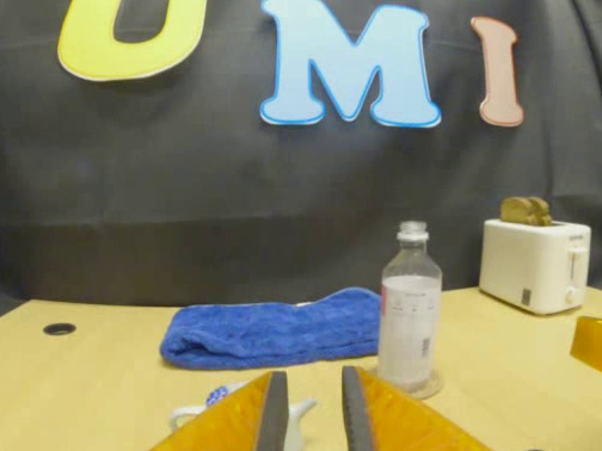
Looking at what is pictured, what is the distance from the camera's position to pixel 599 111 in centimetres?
68.9

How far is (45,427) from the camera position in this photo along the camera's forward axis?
0.265 meters

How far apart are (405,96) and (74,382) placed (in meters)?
0.804

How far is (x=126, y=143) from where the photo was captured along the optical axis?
2.112 feet

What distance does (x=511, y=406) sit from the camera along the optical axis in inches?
12.35

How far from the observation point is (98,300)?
0.679 metres

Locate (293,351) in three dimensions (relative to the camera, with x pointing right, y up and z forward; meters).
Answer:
(-0.011, -0.191, 0.484)

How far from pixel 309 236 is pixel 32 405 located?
22.41 inches

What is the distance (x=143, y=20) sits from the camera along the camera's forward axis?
62.1 centimetres

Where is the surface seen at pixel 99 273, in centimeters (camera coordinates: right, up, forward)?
(-39.3, -11.1, 66.9)

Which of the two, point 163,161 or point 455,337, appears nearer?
point 455,337

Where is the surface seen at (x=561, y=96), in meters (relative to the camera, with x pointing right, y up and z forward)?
(0.664, 0.365, 0.751)

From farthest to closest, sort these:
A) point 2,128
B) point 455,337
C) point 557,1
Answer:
point 557,1 > point 2,128 > point 455,337

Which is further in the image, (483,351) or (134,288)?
(134,288)

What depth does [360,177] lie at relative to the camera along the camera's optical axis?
73.3cm

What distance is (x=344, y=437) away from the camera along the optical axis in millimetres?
306

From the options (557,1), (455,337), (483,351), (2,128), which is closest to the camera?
(483,351)

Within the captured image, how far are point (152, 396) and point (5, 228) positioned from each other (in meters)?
0.527

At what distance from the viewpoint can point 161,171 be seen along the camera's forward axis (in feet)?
2.172

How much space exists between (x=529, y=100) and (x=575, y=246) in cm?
50.3

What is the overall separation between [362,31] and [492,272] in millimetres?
628

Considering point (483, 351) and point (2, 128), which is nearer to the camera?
point (483, 351)

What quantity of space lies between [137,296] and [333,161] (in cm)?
48.6
